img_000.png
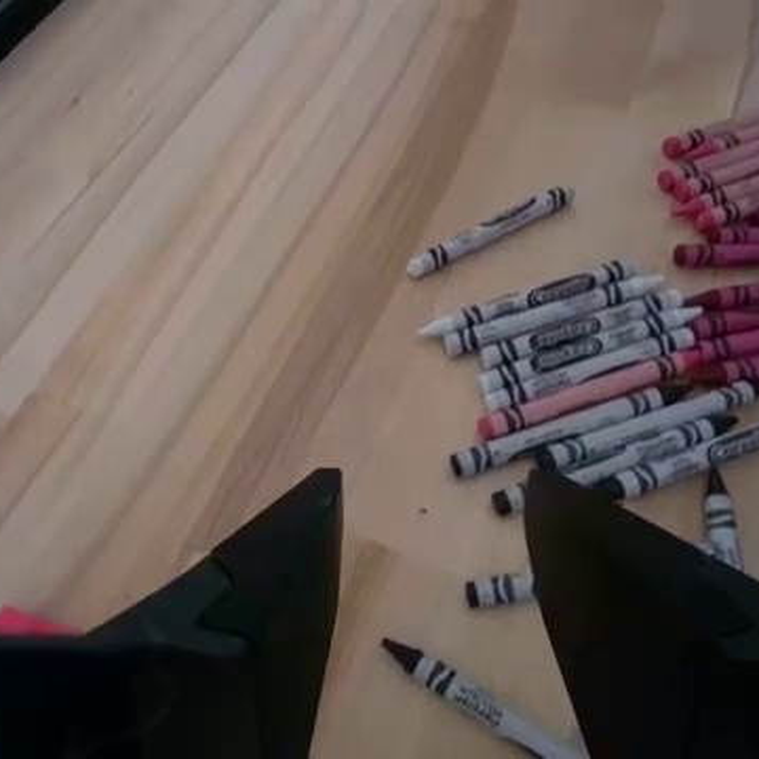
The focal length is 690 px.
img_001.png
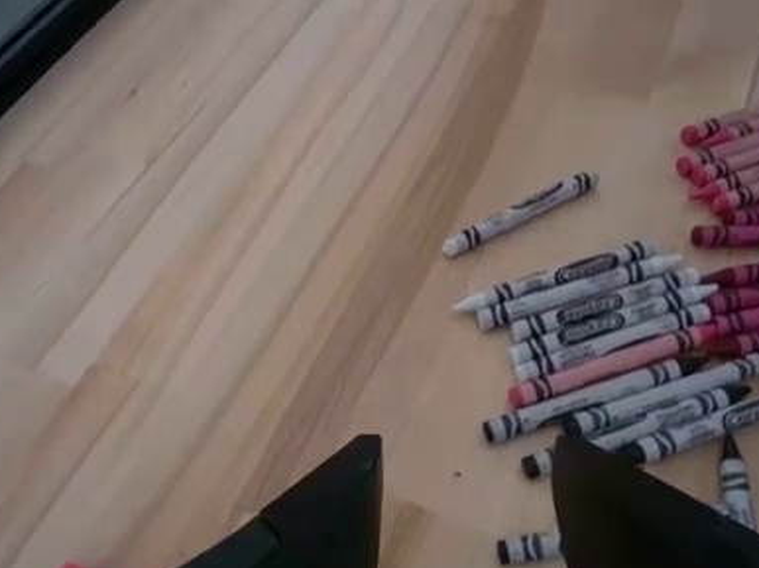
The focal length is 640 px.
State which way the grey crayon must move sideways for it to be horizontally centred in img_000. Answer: left
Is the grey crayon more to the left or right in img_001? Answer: right
